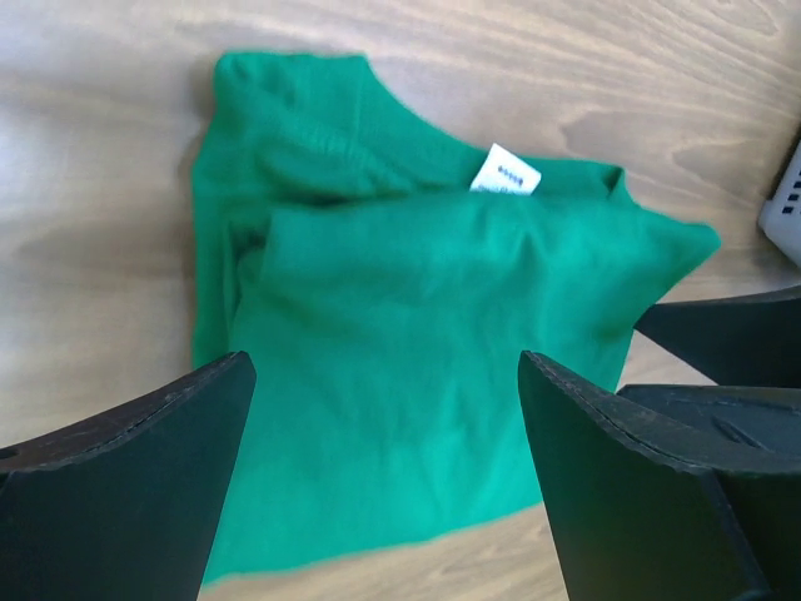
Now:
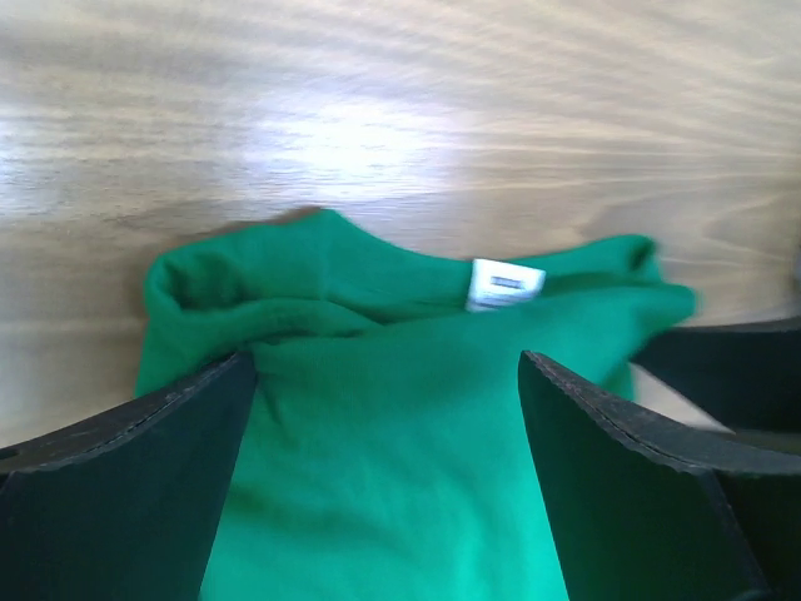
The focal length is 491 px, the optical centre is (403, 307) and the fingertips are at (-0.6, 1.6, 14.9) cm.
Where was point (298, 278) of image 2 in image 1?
[333, 123]
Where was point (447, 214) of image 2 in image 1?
[451, 86]
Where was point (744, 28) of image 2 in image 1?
out of view
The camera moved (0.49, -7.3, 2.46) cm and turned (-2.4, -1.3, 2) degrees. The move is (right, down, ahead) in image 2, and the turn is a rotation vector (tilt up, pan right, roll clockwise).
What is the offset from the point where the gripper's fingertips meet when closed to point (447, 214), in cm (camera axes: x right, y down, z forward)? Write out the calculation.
Match in image 1: (451, 86)
Lens distortion: small
Without the rotation = (451, 86) rotated by (2.4, 1.3, -2) degrees = (455, 58)
Disparity in y = 58 - 214 = -156 px
Pixels from centre = 58 - 307 = -249 px
Depth = (focal length * move down - pixels from centre * move ahead) / disparity = (491 * (-7.3) - (-249) * 2.46) / (-156) = (-3584.3 - (-612.54)) / (-156) = -2971.76 / (-156) = 19.0 cm
Right of the camera = (x - centre x) * depth / focal length = (447 - 403) * 19.0 / 491 = 1.7 cm
Down from the camera = (y - centre y) * depth / focal length = (214 - 307) * 19.0 / 491 = -3.6 cm
From the fingertips = (right, down, depth) - fingertips = (1.7, -3.6, 19.0) - (-0.6, 1.6, 14.9) = (2.3, -5.2, 4.1) cm
If I closed now, would that point be between the fingertips? no
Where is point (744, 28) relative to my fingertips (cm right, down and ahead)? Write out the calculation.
Match in image 1: out of view, so can't triangulate
Estimated depth ≈ 24.8 cm
Right of the camera ≈ 17.4 cm
Down from the camera ≈ -14.3 cm
From the fingertips = (right, down, depth) - fingertips = (17.4, -14.3, 24.8) - (-0.6, 1.6, 14.9) = (18.0, -15.9, 9.9) cm
If I closed now, would that point be between the fingertips? no
